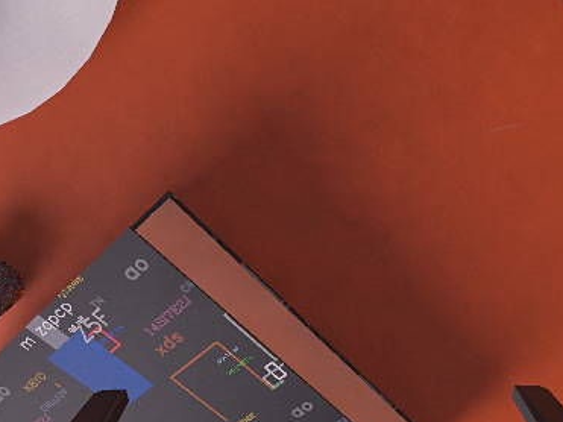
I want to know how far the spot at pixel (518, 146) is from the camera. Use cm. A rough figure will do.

14cm.

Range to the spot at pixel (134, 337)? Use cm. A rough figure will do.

13cm.

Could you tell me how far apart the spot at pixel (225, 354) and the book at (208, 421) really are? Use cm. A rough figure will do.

3cm.

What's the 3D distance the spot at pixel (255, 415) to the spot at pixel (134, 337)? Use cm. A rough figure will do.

5cm.

